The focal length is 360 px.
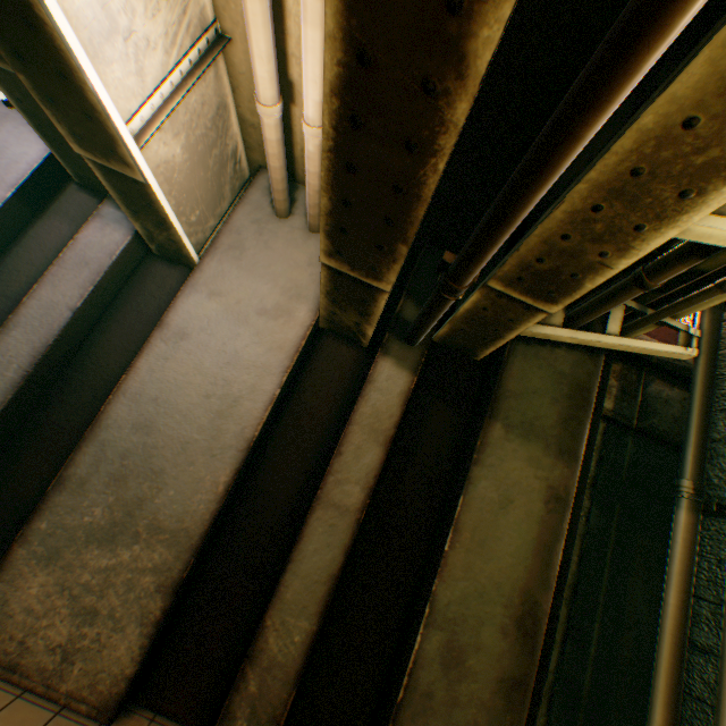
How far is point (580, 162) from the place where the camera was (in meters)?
2.65

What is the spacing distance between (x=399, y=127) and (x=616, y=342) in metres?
3.69

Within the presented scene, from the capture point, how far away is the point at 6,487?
3.73 metres

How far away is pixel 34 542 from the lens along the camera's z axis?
10.9ft

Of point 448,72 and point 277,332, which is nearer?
point 448,72

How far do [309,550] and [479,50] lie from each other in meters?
3.88

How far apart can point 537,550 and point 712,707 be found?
5.34ft

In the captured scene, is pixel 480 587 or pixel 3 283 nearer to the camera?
pixel 480 587

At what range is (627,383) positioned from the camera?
5.50 meters

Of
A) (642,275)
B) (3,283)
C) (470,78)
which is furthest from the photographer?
(3,283)

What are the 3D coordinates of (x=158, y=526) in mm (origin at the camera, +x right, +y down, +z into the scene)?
(-1971, 1578, 3494)

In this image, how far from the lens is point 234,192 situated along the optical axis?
477cm

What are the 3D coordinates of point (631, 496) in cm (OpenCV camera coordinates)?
(374, 186, 505)

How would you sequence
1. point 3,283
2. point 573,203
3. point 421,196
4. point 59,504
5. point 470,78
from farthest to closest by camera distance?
point 3,283 → point 59,504 → point 573,203 → point 421,196 → point 470,78

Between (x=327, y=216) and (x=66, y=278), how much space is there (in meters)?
3.39

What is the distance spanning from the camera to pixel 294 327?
4219 millimetres

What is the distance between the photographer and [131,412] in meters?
3.74

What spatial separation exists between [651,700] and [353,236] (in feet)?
15.3

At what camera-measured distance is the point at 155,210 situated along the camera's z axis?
11.6 ft

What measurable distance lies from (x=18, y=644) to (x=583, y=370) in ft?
20.8

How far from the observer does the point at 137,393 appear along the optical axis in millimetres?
3805

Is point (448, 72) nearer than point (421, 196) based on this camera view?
Yes

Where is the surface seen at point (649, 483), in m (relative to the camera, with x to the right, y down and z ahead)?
(4.05, 1.71, 5.14)
